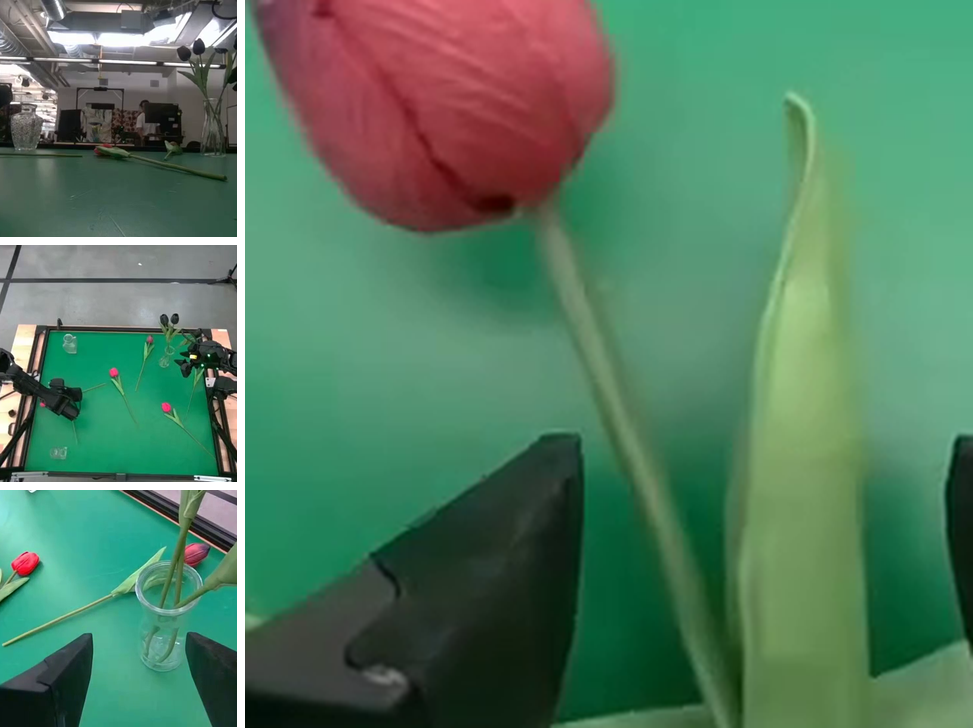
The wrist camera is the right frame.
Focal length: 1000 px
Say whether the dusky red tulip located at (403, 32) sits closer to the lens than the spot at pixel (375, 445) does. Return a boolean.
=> True
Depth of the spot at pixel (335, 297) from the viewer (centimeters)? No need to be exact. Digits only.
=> 13
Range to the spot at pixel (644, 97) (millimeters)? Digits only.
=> 134
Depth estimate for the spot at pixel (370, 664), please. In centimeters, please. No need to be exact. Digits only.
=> 6
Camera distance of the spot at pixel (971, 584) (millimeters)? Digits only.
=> 97
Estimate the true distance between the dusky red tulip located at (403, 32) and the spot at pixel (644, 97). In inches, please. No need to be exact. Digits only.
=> 2
